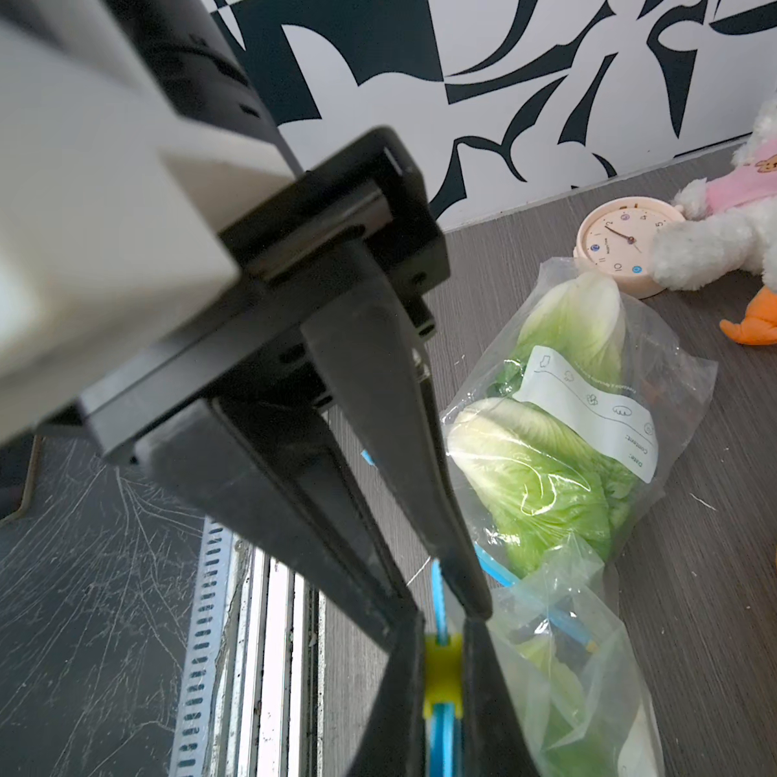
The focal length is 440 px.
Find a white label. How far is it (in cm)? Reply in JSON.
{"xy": [603, 416], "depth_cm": 35.7}
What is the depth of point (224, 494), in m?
0.10
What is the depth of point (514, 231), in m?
0.61
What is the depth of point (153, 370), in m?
0.10
